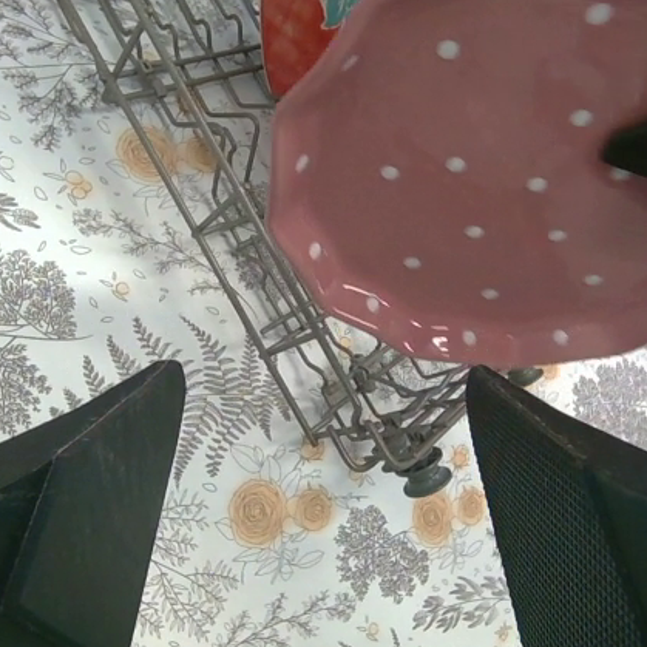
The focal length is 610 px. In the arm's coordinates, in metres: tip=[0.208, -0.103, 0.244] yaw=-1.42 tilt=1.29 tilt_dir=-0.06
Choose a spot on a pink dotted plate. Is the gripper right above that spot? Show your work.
Pink dotted plate: at (450, 213)
Spot straight below the gripper: (75, 453)
Offset right in the image ≈ 0.079 m
Offset up in the image ≈ 0.081 m
Image right, in the arm's axes = (cos(yaw), sin(yaw)) = (cos(-1.42), sin(-1.42)) = (0.150, -0.989)
Image up, in the arm's axes = (-sin(yaw), cos(yaw)) = (0.989, 0.150)
Move = offset right × image right + offset up × image up = 0.079 × (0.150, -0.989) + 0.081 × (0.989, 0.150) = (0.092, -0.066) m
Target = tip + move = (0.208, -0.103) + (0.092, -0.066) = (0.300, -0.169) m
Distance to move = √(0.092² + (-0.066)²) = 0.113 m
Lined up (within 0.02 m)? 0.113 ≥ 0.02, so no
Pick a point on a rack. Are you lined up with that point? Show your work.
Rack: at (161, 5)
Spot straight below the gripper: (75, 453)
Offset right in the image ≈ 0.010 m
Offset up in the image ≈ 0.307 m
Image right, in the arm's axes = (cos(yaw), sin(yaw)) = (cos(-1.42), sin(-1.42)) = (0.150, -0.989)
Image up, in the arm's axes = (-sin(yaw), cos(yaw)) = (0.989, 0.150)
Move = offset right × image right + offset up × image up = 0.010 × (0.150, -0.989) + 0.307 × (0.989, 0.150) = (0.305, 0.036) m
Target = tip + move = (0.208, -0.103) + (0.305, 0.036) = (0.513, -0.067) m
Distance to move = √(0.305² + 0.036²) = 0.307 m
Lined up (within 0.02 m)? 0.307 ≥ 0.02, so no
